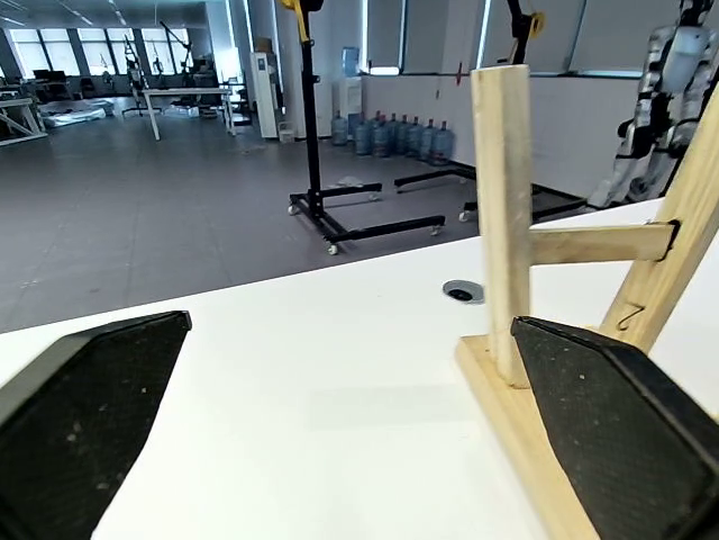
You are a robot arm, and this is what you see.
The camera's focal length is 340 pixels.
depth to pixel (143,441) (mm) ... 78
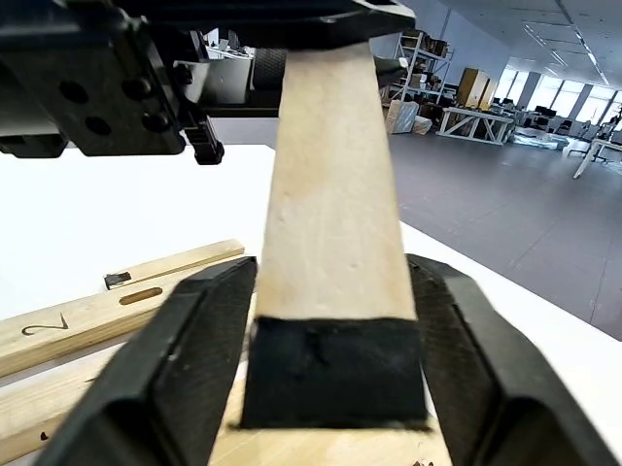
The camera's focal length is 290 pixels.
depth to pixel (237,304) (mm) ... 85
